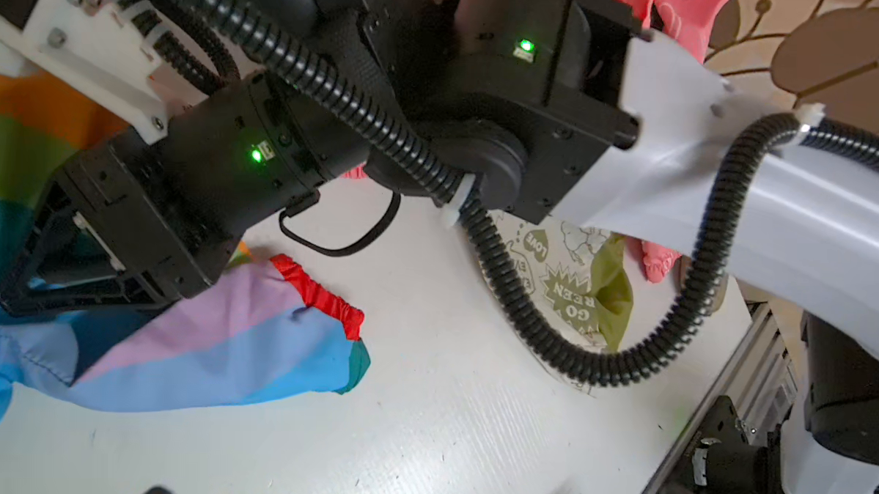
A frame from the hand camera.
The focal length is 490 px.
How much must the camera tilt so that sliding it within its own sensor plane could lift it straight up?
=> 52°
